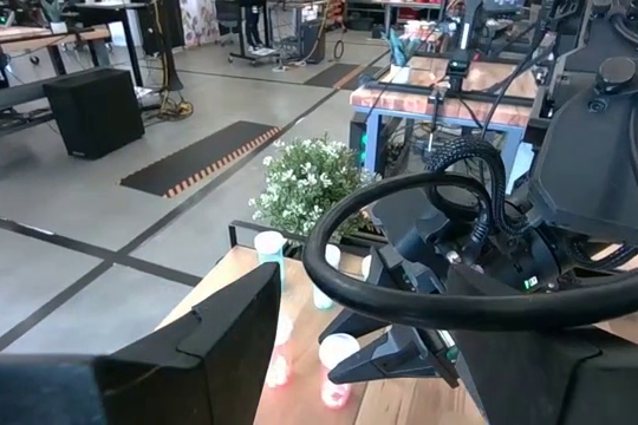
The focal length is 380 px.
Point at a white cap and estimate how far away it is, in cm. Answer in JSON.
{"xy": [269, 241], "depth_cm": 36.6}
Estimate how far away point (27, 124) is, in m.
2.948
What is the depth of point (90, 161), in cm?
288.6
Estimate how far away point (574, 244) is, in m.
0.197
